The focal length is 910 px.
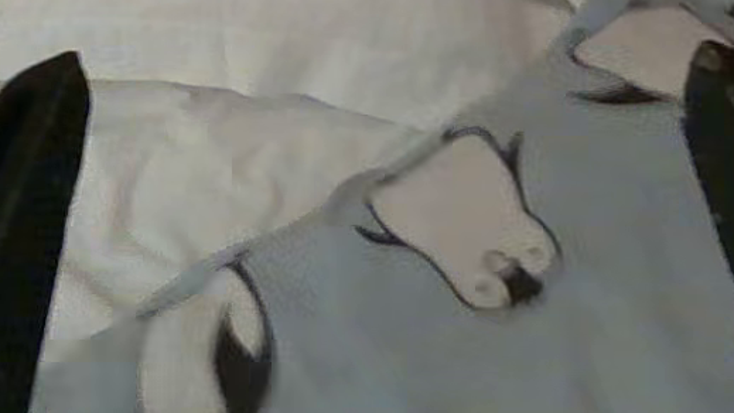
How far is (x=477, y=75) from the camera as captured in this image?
0.645 meters

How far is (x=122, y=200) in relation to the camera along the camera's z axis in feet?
1.979

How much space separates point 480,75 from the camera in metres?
0.645

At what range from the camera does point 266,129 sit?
25.18 inches

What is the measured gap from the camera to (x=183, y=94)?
0.653 meters

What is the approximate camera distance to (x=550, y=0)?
2.285 feet
